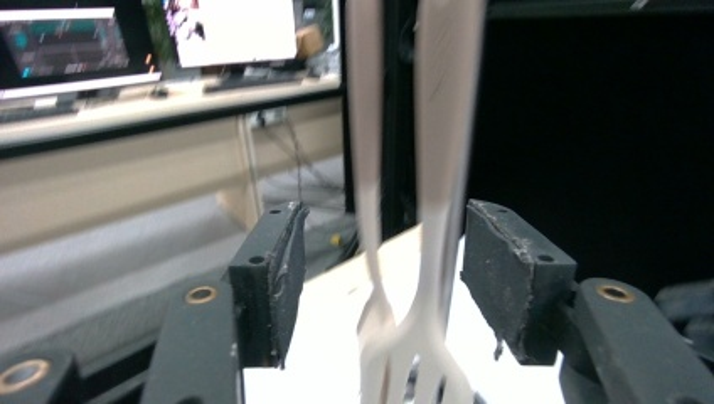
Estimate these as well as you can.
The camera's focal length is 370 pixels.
- What distance is there between pixel 563,206 and pixel 145,140 in metres?
- approx. 1.5 m
- Work out how far pixel 563,206 is from the camera's viewpoint. Answer in metres.
- approx. 1.2 m
- Can you see whether pixel 241,241 or the hanging handles at 447,127 is farther from the camera?
- pixel 241,241
- does pixel 329,174 sit further than 1 m away from the lens
Return a boolean.
- true
